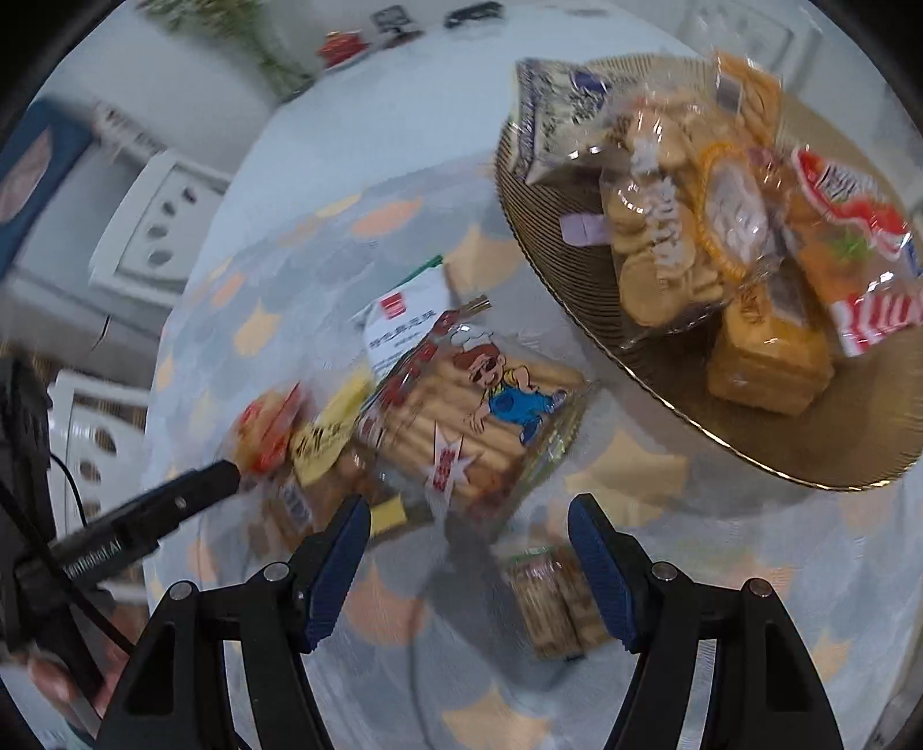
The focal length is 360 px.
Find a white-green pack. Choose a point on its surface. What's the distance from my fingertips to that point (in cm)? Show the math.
Where the fingertips would meet: pixel (465, 506), depth ≈ 12.9 cm
White-green pack: pixel (403, 322), depth ≈ 18.0 cm
Forward = object depth - fingertip depth = 18.0 - 12.9 = 5.1 cm
Right of the fingertips ≈ -3.2 cm
Down from the fingertips ≈ -8.1 cm
Total distance = √(forward² + right² + down²) = √(5.1² + (-3.2)² + (-8.1)²) = 10.1 cm
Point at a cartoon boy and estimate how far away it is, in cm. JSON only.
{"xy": [516, 401], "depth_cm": 13.9}
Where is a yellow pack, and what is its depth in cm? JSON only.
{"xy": [328, 438], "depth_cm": 17.1}
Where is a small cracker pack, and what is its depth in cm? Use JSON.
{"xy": [550, 600], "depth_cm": 12.8}
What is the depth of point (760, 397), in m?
0.105
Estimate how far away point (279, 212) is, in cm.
31.5
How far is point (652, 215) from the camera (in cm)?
8.8
